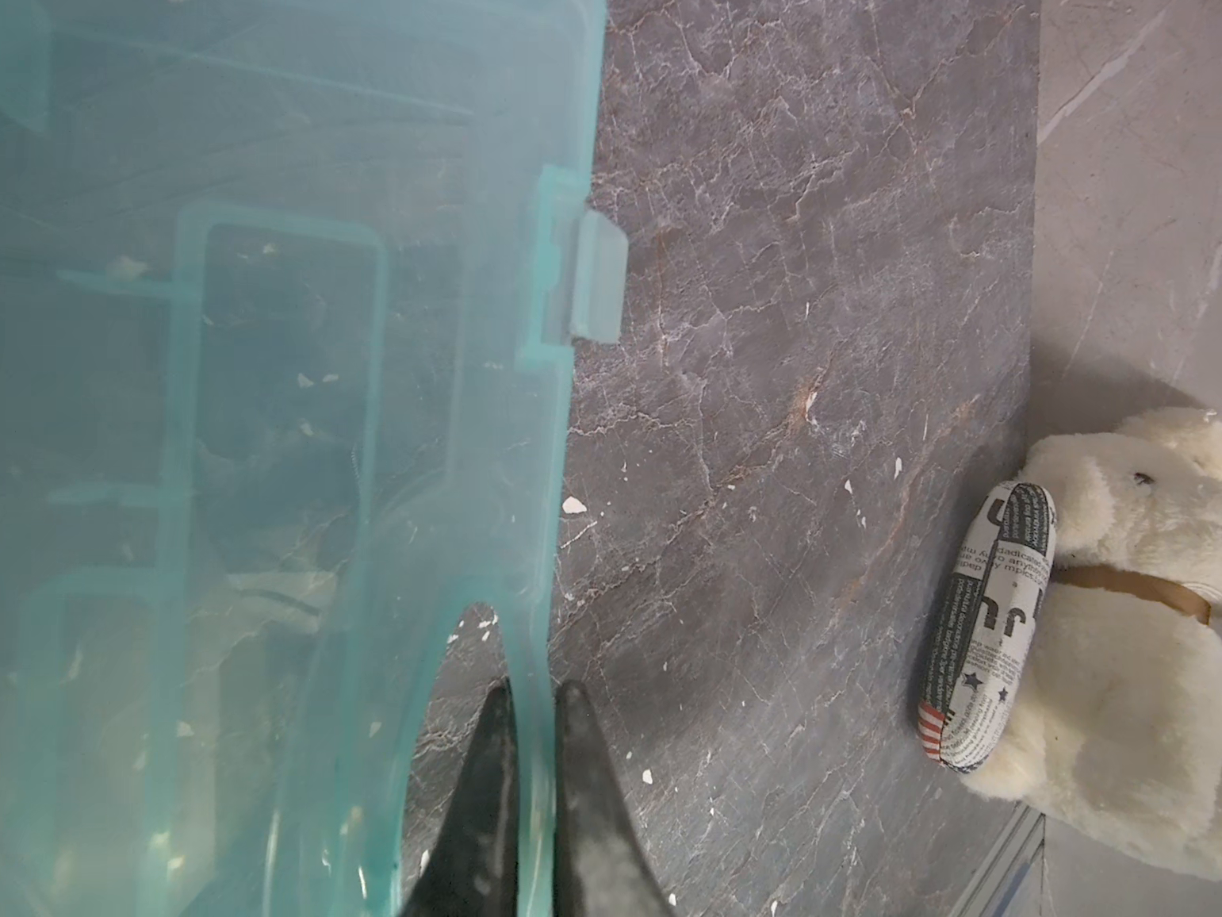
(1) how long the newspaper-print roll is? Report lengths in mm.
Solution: About 154 mm
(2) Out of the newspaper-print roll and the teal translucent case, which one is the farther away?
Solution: The newspaper-print roll
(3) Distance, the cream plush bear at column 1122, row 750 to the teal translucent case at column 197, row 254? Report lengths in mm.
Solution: About 460 mm
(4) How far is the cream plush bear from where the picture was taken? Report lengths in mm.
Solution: About 283 mm
